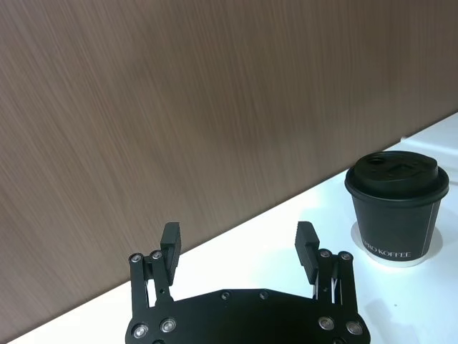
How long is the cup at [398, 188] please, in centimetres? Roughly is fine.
About 12 centimetres

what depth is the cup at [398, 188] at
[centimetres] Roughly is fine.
About 25 centimetres

